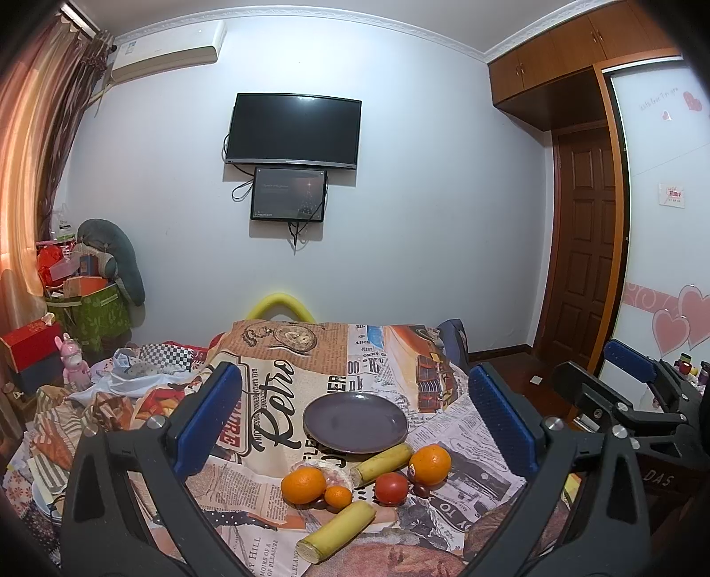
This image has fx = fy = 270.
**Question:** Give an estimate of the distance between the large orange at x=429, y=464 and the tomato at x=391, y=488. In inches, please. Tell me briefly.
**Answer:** approx 2.8 in

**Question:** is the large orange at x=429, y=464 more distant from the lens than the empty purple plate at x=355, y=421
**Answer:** no

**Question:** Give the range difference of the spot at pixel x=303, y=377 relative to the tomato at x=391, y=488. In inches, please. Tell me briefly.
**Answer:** About 13.0 in.

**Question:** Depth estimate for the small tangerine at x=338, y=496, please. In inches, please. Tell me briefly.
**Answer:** About 10.7 in from the camera.

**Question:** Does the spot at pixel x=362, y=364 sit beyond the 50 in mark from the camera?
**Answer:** no

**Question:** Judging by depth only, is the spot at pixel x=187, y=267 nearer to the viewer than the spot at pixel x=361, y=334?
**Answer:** no

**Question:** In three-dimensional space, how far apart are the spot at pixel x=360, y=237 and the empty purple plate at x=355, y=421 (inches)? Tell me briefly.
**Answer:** My estimate is 48.0 in.

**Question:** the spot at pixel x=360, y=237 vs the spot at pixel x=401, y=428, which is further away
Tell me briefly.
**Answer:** It's the spot at pixel x=360, y=237.

